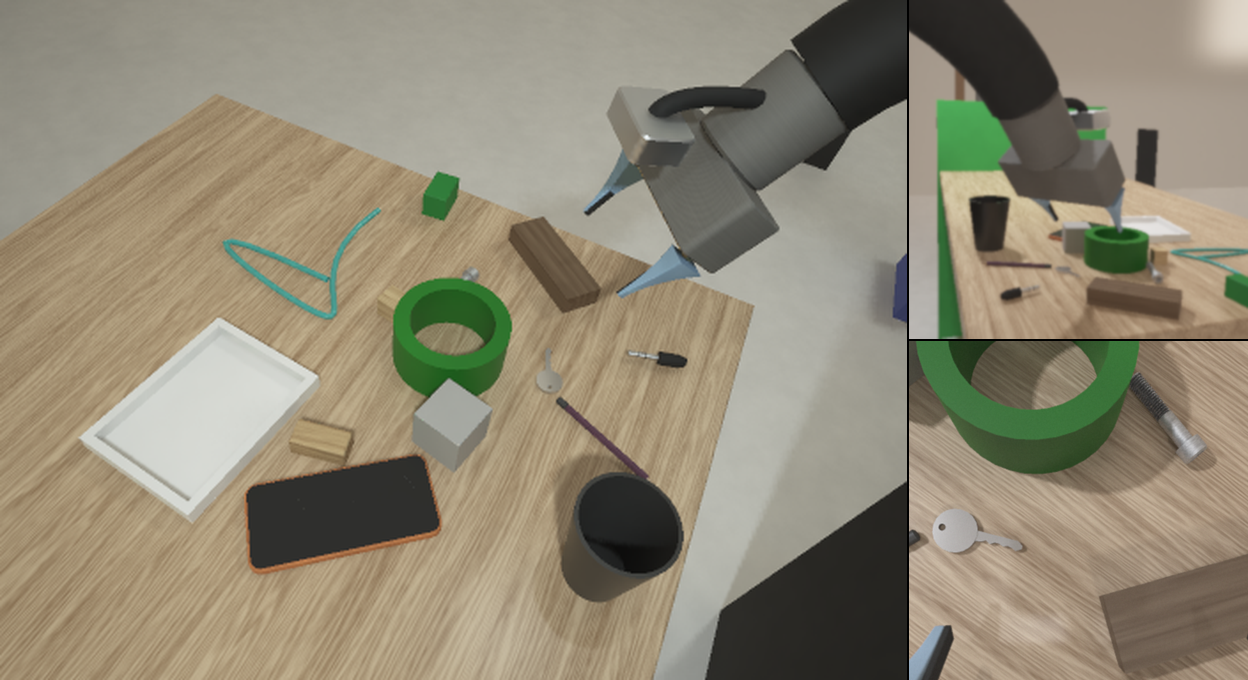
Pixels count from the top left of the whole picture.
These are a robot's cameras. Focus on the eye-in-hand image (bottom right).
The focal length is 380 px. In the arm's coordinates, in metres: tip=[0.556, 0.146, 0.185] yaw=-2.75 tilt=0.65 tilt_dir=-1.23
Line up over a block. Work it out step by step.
Block: pixel (1212, 605)
Spot straight below the gripper: (1082, 617)
Error right in the picture ~ 0.065 m
Error up in the picture ~ 0.007 m
Picture right, in the arm's axes = (cos(yaw), sin(yaw)) = (cos(-2.75), sin(-2.75)) = (-0.924, -0.382)
Picture up, in the arm's axes = (-sin(yaw), cos(yaw)) = (0.382, -0.924)
Move = error right * picture right + error up * picture up = 0.065 * (-0.924, -0.382) + 0.007 * (0.382, -0.924) = (-0.057, -0.031) m
Target = tip + move = (0.556, 0.146) + (-0.057, -0.031) = (0.499, 0.115) m
Distance to move = sqrt((-0.057)**2 + (-0.031)**2) = 0.065 m
Lined up to begin with (within 0.02 m)? 0.065 >= 0.02, so no
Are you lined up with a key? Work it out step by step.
Key: pixel (964, 533)
Spot straight below the gripper: (1082, 617)
Error right in the picture ~ -0.066 m
Error up in the picture ~ 0.047 m
Picture right, in the arm's axes = (cos(yaw), sin(yaw)) = (cos(-2.75), sin(-2.75)) = (-0.924, -0.382)
Picture up, in the arm's axes = (-sin(yaw), cos(yaw)) = (0.382, -0.924)
Move = error right * picture right + error up * picture up = -0.066 * (-0.924, -0.382) + 0.047 * (0.382, -0.924) = (0.079, -0.018) m
Target = tip + move = (0.556, 0.146) + (0.079, -0.018) = (0.635, 0.128) m
Distance to move = sqrt(0.079**2 + (-0.018)**2) = 0.081 m
Lined up (within 0.02 m)? 0.081 >= 0.02, so no
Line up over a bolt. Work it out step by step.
Bolt: pixel (1168, 420)
Spot straight below the gripper: (1082, 617)
Error right in the picture ~ 0.048 m
Error up in the picture ~ 0.111 m
Picture right, in the arm's axes = (cos(yaw), sin(yaw)) = (cos(-2.75), sin(-2.75)) = (-0.924, -0.382)
Picture up, in the arm's axes = (-sin(yaw), cos(yaw)) = (0.382, -0.924)
Move = error right * picture right + error up * picture up = 0.048 * (-0.924, -0.382) + 0.111 * (0.382, -0.924) = (-0.002, -0.121) m
Target = tip + move = (0.556, 0.146) + (-0.002, -0.121) = (0.554, 0.025) m
Distance to move = sqrt((-0.002)**2 + (-0.121)**2) = 0.121 m
Lined up to begin with (within 0.02 m)? 0.121 >= 0.02, so no
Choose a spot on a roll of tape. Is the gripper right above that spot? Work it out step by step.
Roll of tape: pixel (1030, 430)
Spot straight below the gripper: (1082, 617)
Error right in the picture ~ -0.027 m
Error up in the picture ~ 0.087 m
Picture right, in the arm's axes = (cos(yaw), sin(yaw)) = (cos(-2.75), sin(-2.75)) = (-0.924, -0.382)
Picture up, in the arm's axes = (-sin(yaw), cos(yaw)) = (0.382, -0.924)
Move = error right * picture right + error up * picture up = -0.027 * (-0.924, -0.382) + 0.087 * (0.382, -0.924) = (0.058, -0.070) m
Target = tip + move = (0.556, 0.146) + (0.058, -0.070) = (0.614, 0.076) m
Distance to move = sqrt(0.058**2 + (-0.070)**2) = 0.091 m
Lined up (within 0.02 m)? 0.091 >= 0.02, so no
